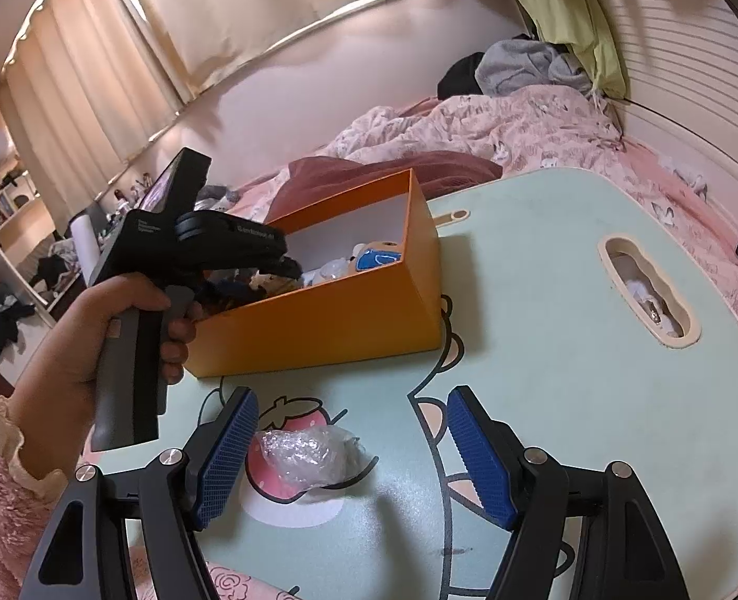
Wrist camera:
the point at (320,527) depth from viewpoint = 13.2 cm.
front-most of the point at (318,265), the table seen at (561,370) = The table seen at (561,370).
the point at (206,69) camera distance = 105.8 cm.
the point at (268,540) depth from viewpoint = 13.3 cm.
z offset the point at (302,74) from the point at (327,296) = 93.3 cm.
